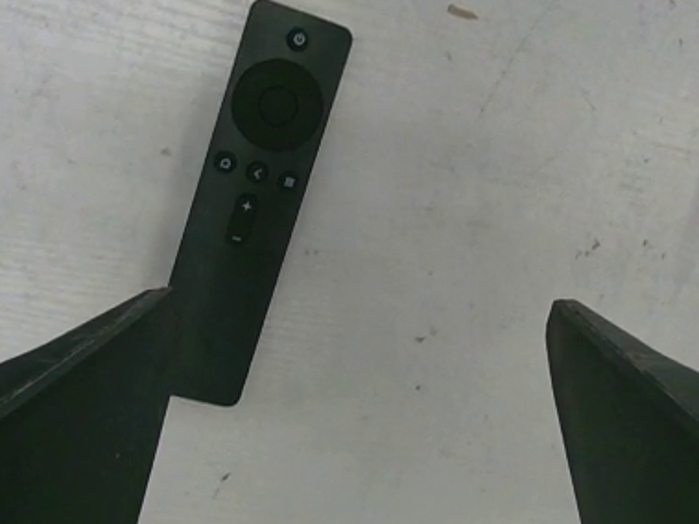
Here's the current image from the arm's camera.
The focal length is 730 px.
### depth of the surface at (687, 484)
roughly 7.9 cm

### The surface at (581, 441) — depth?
roughly 12.3 cm

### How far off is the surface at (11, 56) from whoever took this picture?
roughly 25.3 cm

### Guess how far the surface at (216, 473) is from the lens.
roughly 30.3 cm

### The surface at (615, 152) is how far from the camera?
roughly 29.7 cm

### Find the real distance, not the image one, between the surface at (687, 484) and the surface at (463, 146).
roughly 21.9 cm

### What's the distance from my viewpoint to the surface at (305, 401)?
roughly 30.2 cm

